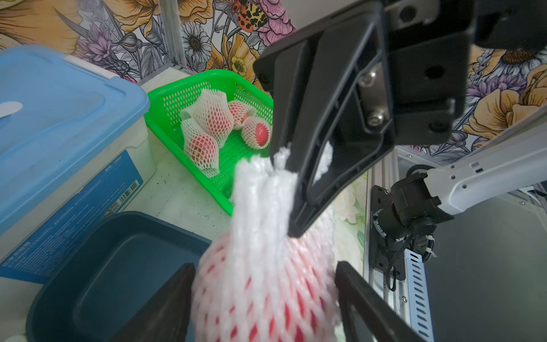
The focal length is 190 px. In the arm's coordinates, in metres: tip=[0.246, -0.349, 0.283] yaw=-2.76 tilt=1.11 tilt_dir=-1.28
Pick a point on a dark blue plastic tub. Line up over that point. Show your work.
Dark blue plastic tub: at (142, 216)
Where the gripper would land: (268, 274)
Error right in the picture ≈ -0.161 m
Error up in the picture ≈ 0.104 m
Picture right, in the arm's axes = (cos(yaw), sin(yaw)) = (cos(-2.76), sin(-2.76)) = (-0.928, -0.372)
Picture up, in the arm's axes = (-sin(yaw), cos(yaw)) = (0.372, -0.928)
Move = error right × picture right + error up × picture up = -0.161 × (-0.928, -0.372) + 0.104 × (0.372, -0.928) = (0.188, -0.037) m
New position = tip + move = (0.246, -0.349) + (0.188, -0.037) = (0.434, -0.386) m
Distance to move = √(0.188² + (-0.037)²) = 0.192 m
Lined up before moving (within 0.02 m)? 0.192 ≥ 0.02, so no
